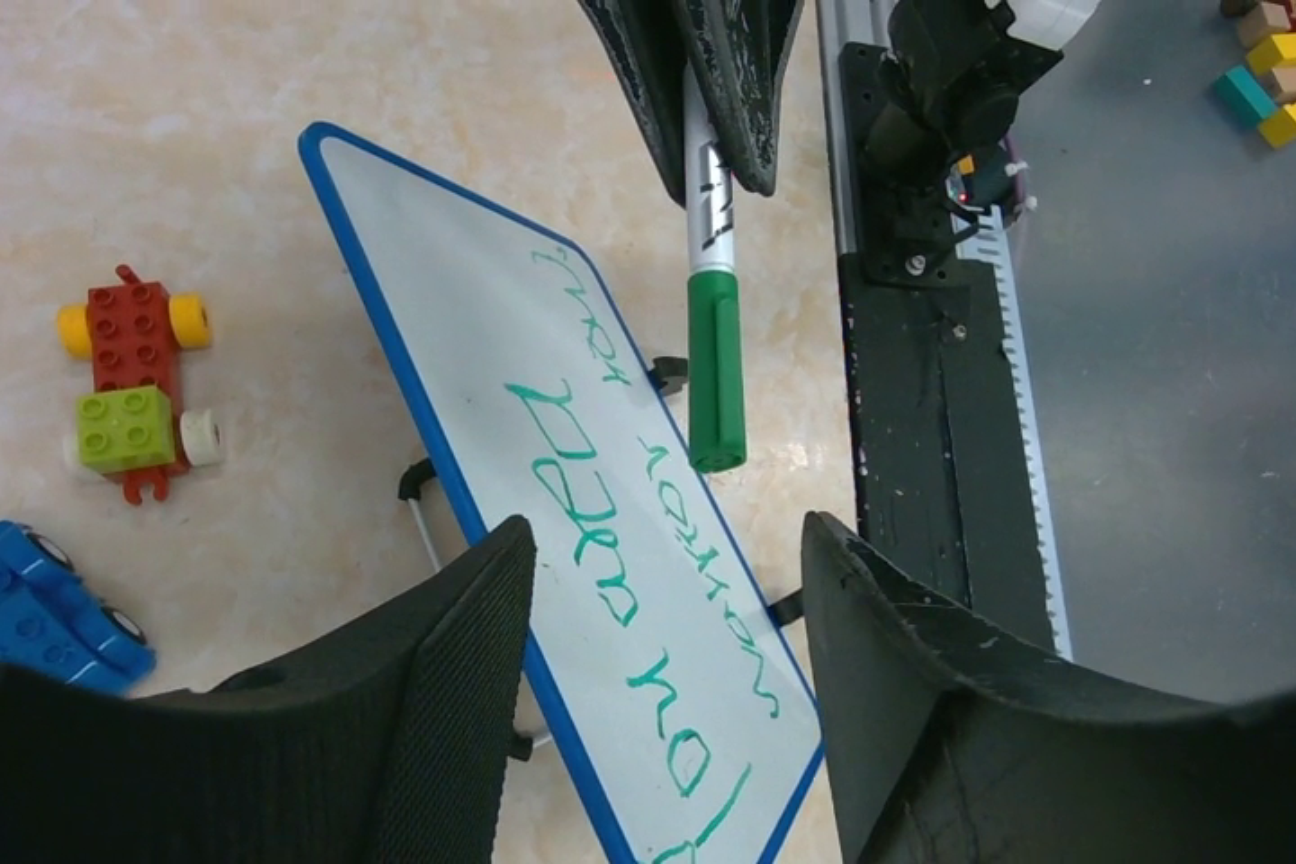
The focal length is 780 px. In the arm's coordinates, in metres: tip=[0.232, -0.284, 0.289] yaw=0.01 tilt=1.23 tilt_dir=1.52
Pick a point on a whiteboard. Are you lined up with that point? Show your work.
Whiteboard: pixel (668, 684)
Where the gripper would land if it went straight down: (600, 614)
Gap right in the picture ~ 0.028 m
Gap up in the picture ~ -0.021 m
Picture right, in the arm's axes = (cos(yaw), sin(yaw)) = (cos(0.01), sin(0.01)) = (1.000, 0.010)
Picture up, in the arm's axes = (-sin(yaw), cos(yaw)) = (-0.010, 1.000)
Move = gap right * picture right + gap up * picture up = 0.028 * (1.000, 0.010) + (-0.021) * (-0.010, 1.000) = (0.028, -0.021) m
Goal = tip + move = (0.232, -0.284) + (0.028, -0.021) = (0.260, -0.305) m
Length of the move = sqrt(0.028**2 + (-0.021)**2) = 0.035 m
Lined up (within 0.02 m)? 0.035 >= 0.02, so no
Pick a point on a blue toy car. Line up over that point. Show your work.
Blue toy car: pixel (0, 607)
Where the gripper would land if it went straight down: (600, 614)
Gap right in the picture ~ -0.241 m
Gap up in the picture ~ 0.008 m
Picture right, in the arm's axes = (cos(yaw), sin(yaw)) = (cos(0.01), sin(0.01)) = (1.000, 0.010)
Picture up, in the arm's axes = (-sin(yaw), cos(yaw)) = (-0.010, 1.000)
Move = gap right * picture right + gap up * picture up = -0.241 * (1.000, 0.010) + 0.008 * (-0.010, 1.000) = (-0.241, 0.006) m
Goal = tip + move = (0.232, -0.284) + (-0.241, 0.006) = (-0.009, -0.278) m
Length of the move = sqrt((-0.241)**2 + 0.006**2) = 0.241 m
Lined up to begin with (within 0.02 m)? 0.241 >= 0.02, so no
